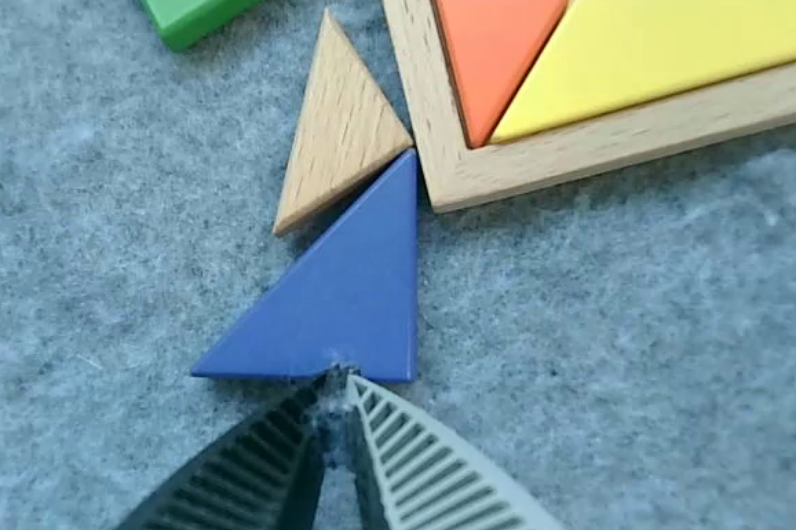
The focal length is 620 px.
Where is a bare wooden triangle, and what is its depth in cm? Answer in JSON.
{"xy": [338, 127], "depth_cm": 12.5}
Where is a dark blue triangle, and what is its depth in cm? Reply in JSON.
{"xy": [338, 299], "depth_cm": 12.2}
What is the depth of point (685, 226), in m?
0.122
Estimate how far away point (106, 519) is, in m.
0.137
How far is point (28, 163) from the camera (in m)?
0.145
